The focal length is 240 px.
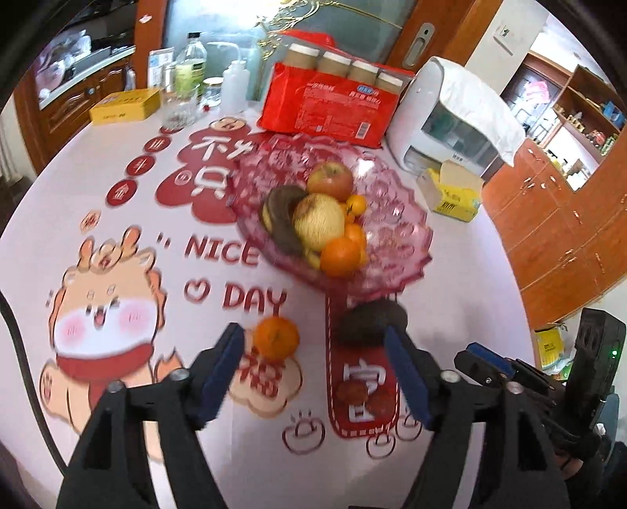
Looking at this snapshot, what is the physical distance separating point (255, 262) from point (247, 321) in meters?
0.07

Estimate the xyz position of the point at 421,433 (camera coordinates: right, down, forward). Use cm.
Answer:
(13.7, 21.0, 22.5)

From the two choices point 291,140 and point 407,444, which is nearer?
point 407,444

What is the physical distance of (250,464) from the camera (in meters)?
0.17

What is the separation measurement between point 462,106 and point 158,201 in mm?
558

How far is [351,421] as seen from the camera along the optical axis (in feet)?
0.72

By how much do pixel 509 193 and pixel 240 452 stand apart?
7.535 ft

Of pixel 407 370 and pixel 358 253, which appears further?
pixel 358 253

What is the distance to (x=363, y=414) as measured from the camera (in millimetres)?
226

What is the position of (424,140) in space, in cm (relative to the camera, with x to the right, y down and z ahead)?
(23.9, -26.6, 42.3)

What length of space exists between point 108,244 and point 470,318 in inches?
22.08

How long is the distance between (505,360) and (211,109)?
0.69 meters

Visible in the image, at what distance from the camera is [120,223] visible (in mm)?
249

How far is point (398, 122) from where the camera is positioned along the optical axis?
479 mm

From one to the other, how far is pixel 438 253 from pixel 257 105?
54.3 cm

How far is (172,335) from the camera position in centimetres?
21.2

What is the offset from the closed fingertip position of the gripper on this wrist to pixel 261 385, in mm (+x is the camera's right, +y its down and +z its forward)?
(-50, 84, 85)

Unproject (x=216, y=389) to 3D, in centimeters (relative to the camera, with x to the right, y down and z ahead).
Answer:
(-3.5, 4.5, 7.5)

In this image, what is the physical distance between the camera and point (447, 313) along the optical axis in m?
0.33

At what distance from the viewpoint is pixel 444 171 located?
440 millimetres

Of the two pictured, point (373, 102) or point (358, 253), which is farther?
point (373, 102)

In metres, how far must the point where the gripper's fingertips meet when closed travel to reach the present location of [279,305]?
0.14

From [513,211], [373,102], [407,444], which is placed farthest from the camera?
[513,211]

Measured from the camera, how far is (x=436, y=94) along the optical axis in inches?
13.09

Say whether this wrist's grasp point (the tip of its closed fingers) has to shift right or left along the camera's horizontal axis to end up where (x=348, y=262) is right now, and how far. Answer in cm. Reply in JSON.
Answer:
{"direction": "right", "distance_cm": 3.7}

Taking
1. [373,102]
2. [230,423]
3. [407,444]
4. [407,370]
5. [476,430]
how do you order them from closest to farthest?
[407,370], [230,423], [407,444], [476,430], [373,102]

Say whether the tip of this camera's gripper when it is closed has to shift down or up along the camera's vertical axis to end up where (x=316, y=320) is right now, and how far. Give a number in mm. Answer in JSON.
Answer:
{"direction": "down", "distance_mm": 28}
